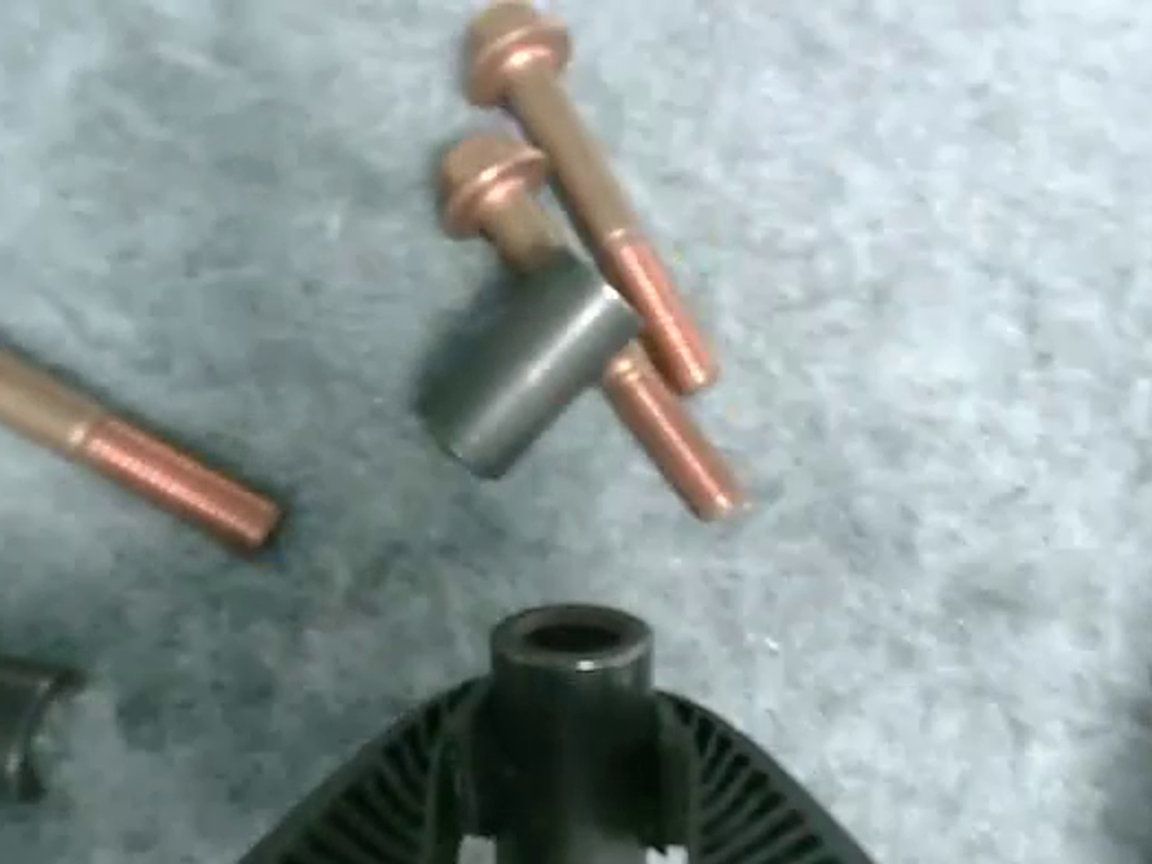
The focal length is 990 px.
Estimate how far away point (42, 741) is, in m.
0.132
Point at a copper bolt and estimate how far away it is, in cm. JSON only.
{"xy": [517, 49], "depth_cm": 16.7}
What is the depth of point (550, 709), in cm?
11.0
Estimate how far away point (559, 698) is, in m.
0.110
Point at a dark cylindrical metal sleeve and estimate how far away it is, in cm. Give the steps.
Position in the image: (550, 341)
Endpoints: (444, 446), (605, 284)
Apparent span = √((605 - 444)² + (446 - 284)²) = 228 px
Physical span ≈ 3.4 cm
Depth = focal length × physical span / apparent span = 990 × 3.4 / 228 = 14.8 cm
